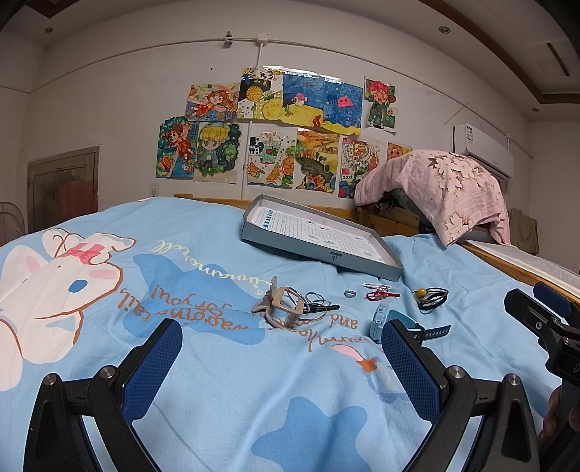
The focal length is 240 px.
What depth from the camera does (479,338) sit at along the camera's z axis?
241 millimetres

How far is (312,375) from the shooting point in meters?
0.184

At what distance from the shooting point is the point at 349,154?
1.377 meters

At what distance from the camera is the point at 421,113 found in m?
1.372

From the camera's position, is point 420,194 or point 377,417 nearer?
point 377,417

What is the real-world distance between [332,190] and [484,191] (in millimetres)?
886

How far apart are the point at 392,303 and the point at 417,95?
1.685 m

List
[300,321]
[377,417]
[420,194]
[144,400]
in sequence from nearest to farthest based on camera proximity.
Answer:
[144,400], [377,417], [300,321], [420,194]

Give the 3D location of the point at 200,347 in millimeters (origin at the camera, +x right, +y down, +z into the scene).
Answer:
(-76, 94, 177)

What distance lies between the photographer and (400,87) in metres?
1.313

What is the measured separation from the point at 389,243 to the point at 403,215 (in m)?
0.478

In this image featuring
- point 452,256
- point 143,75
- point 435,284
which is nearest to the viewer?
point 435,284

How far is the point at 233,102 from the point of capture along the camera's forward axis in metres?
1.218

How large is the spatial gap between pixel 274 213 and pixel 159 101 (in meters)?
1.204

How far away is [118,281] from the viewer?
0.691 ft

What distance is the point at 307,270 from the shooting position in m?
0.417

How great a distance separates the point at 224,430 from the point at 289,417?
50mm

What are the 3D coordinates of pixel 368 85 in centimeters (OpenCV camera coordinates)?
(51.4, -99.0, 128.9)

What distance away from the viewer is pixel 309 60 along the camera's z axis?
1.211 metres

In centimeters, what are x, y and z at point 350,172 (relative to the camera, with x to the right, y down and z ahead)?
(36.8, -38.9, 140.2)

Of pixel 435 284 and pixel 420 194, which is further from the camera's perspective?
pixel 420 194

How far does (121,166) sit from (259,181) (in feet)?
2.938

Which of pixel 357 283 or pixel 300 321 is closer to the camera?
pixel 300 321
